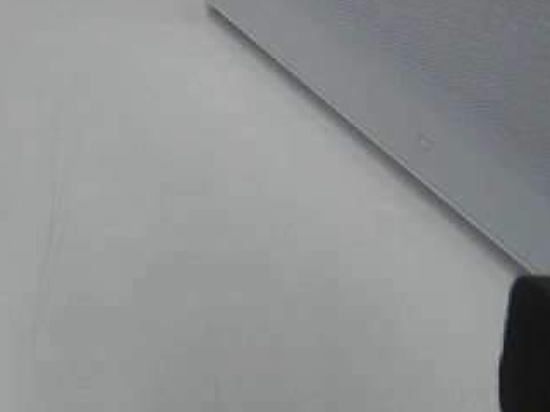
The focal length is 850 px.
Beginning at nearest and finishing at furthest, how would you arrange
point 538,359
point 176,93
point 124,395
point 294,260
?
1. point 538,359
2. point 124,395
3. point 294,260
4. point 176,93

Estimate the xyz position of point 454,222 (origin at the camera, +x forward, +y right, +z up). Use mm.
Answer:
(468, 94, -8)

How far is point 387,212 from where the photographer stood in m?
0.466

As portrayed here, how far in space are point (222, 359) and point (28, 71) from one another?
0.718 ft

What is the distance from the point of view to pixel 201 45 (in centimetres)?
52.9

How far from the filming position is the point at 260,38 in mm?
511

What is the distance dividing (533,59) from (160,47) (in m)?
0.241

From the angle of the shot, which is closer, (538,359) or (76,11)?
(538,359)

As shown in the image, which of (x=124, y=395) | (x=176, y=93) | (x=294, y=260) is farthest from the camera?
(x=176, y=93)

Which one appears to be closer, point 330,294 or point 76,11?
point 330,294

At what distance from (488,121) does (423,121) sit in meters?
0.041

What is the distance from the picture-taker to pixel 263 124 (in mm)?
494

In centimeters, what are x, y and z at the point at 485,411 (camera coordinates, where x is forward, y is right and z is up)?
(40.5, 9.3, -9.1)

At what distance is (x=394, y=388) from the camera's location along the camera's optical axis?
15.96 inches

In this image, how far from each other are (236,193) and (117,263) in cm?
7.8

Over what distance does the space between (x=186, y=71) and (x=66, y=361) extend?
0.662 feet

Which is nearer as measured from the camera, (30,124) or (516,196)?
(516,196)

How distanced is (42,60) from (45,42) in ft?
0.055

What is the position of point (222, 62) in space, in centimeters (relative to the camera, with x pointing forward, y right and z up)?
(52.1, -3.2, 8.9)

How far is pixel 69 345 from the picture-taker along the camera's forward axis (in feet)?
1.294

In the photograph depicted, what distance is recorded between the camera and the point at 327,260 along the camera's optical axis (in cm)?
44.2

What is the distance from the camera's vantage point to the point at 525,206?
412mm

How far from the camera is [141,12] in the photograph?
0.540 m
